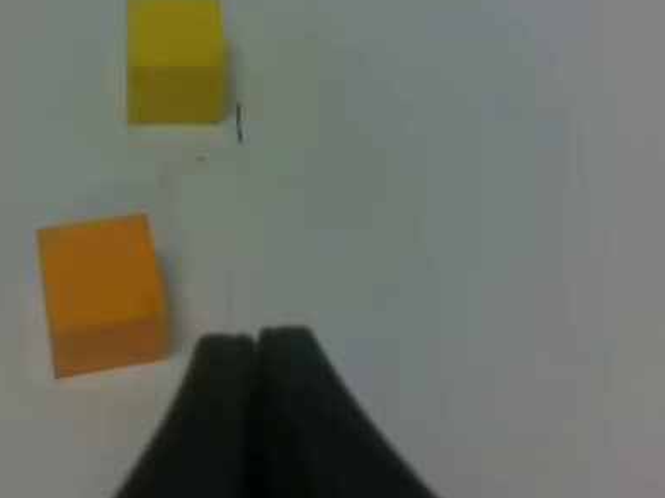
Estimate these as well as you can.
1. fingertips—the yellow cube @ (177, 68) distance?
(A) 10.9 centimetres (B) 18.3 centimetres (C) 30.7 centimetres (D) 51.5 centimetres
(C) 30.7 centimetres
